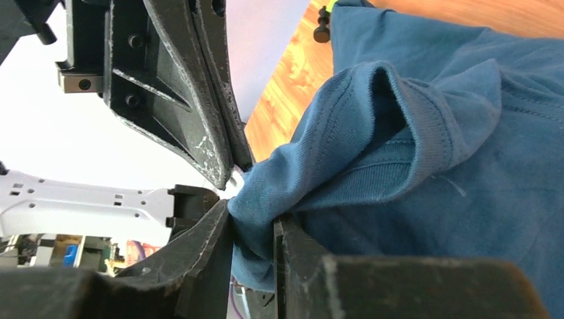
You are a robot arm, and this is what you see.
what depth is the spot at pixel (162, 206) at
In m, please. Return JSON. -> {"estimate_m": 0.412}
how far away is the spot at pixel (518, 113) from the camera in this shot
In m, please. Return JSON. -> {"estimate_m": 0.208}
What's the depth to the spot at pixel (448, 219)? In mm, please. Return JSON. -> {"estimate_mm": 187}
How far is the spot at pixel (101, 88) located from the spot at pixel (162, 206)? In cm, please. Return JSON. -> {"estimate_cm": 27.0}
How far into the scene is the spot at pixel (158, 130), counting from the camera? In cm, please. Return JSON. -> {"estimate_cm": 16.3}
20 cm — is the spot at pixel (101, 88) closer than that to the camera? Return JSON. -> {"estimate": true}
